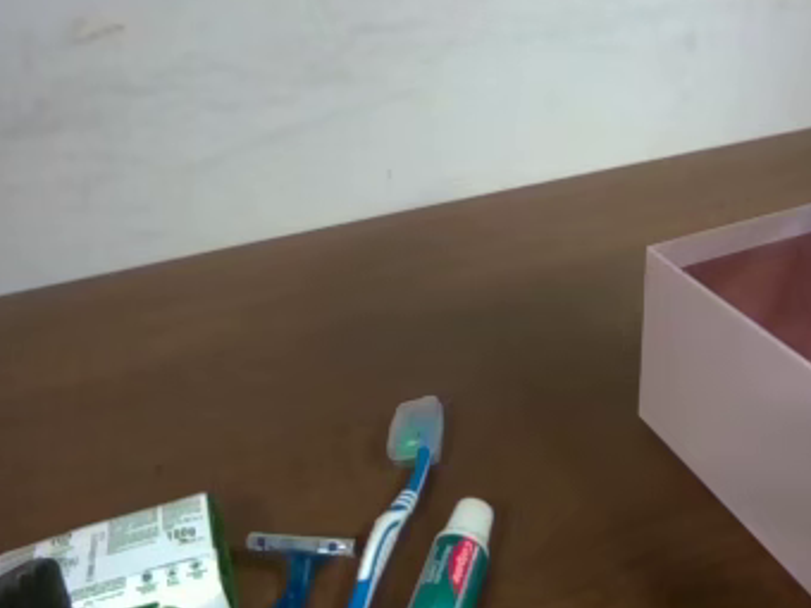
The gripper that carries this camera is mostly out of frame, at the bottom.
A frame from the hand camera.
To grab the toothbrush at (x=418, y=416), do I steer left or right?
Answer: Left.
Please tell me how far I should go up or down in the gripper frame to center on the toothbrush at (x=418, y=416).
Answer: Down by 13.5 cm.
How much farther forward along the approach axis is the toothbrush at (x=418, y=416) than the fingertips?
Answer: 25.0 cm.
